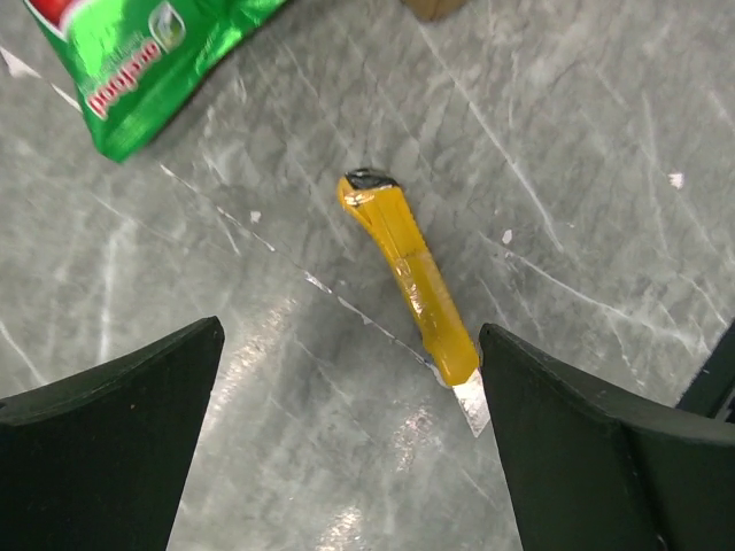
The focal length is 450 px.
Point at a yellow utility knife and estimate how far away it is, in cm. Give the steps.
Position in the image: (371, 195)
Endpoints: (355, 169), (473, 372)
Size in pixels = sqrt((473 - 355)^2 + (372 - 169)^2) = 235 px
Real size: about 12.7 cm
Distance from the camera = focal length * real size / size in pixels = 450 * 12.7 / 235 = 24.3 cm
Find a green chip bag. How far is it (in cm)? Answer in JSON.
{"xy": [136, 56], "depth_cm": 20.7}
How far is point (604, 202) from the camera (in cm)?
25.8
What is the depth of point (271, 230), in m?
0.251
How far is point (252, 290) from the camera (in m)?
0.249
